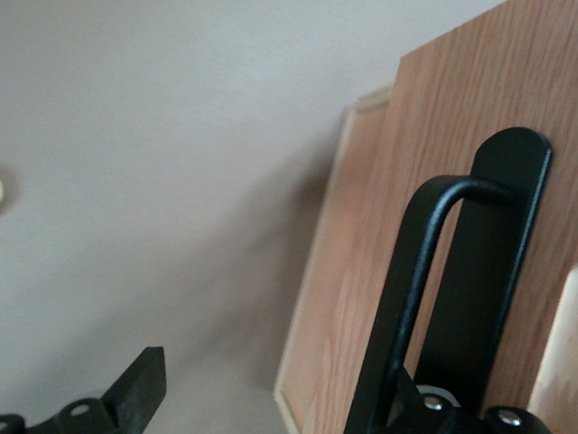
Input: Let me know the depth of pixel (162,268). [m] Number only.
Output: 0.332
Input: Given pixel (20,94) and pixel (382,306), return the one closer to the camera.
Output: pixel (382,306)
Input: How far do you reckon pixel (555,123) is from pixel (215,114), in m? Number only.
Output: 0.268
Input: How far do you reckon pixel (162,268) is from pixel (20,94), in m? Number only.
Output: 0.182
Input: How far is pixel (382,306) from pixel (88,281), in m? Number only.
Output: 0.291
